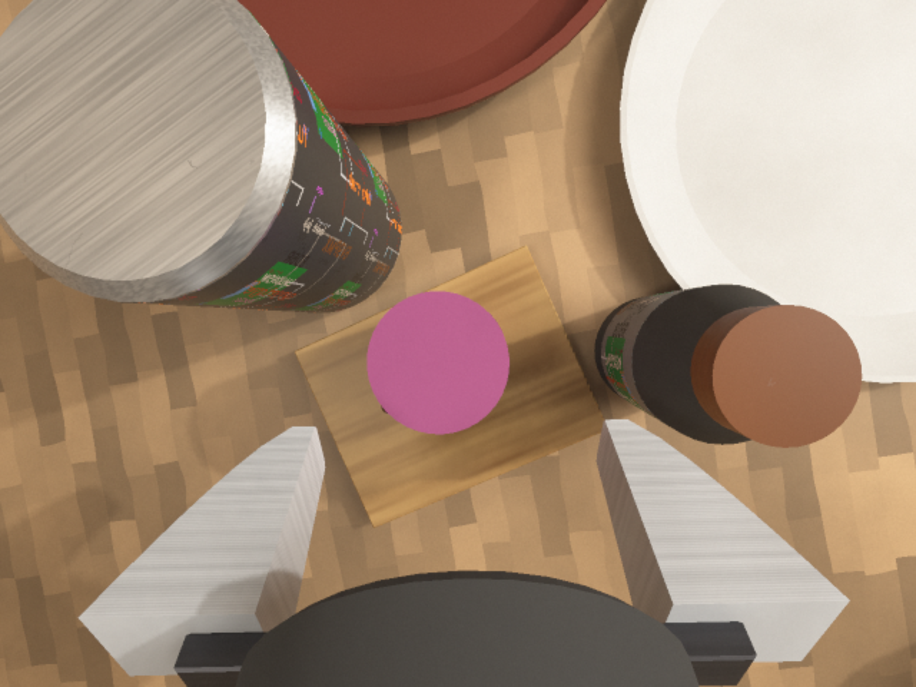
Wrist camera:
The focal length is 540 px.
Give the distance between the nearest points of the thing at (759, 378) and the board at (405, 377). roughly 0.6cm
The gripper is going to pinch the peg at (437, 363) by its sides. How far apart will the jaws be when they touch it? roughly 3.9cm
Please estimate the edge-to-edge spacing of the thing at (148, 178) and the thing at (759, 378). roughly 8.6cm
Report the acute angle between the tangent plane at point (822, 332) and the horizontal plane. roughly 0°
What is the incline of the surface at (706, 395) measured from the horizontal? roughly 90°
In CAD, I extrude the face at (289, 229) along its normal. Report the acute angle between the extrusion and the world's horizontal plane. roughly 0°
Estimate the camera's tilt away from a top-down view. roughly 5°
